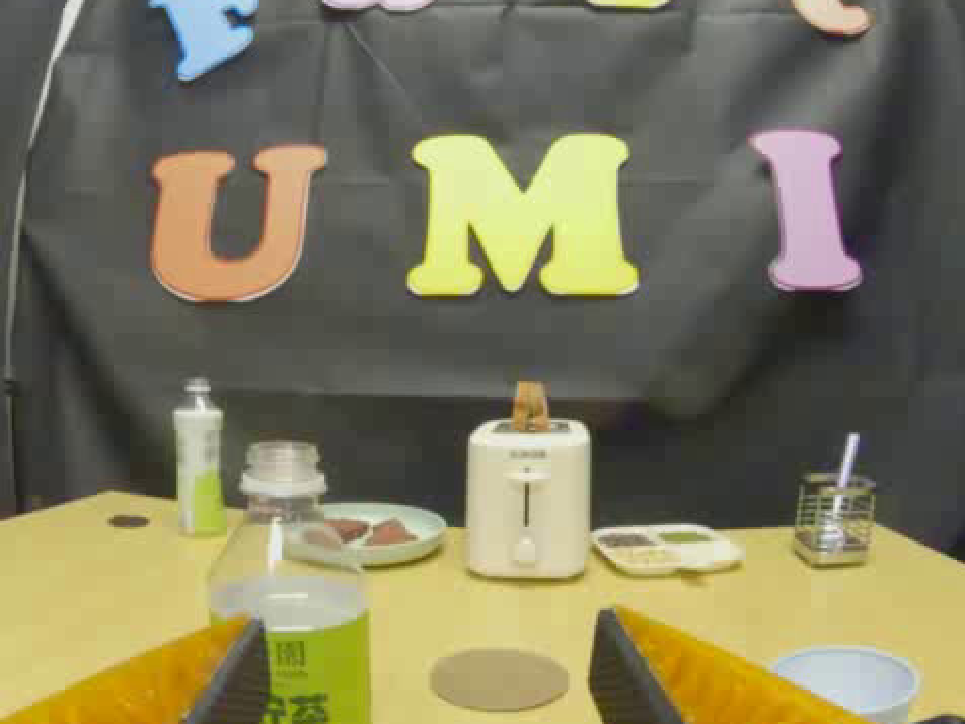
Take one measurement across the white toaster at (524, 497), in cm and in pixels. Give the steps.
Actual size ≈ 12.0 cm
Edge pixels: (467, 497), (588, 497)
Size in the image = 588 - 467 = 121 px
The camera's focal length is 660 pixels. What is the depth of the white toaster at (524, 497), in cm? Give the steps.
Distance from the camera = focal length × actual size / size in the image = 660 × 12.0 / 121 = 65.5 cm
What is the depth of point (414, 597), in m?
0.56
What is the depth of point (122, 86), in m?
1.04
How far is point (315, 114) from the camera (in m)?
1.01
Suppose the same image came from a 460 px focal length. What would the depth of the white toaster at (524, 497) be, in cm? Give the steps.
Distance from the camera = focal length × actual size / size in the image = 460 × 12.0 / 121 = 45.6 cm
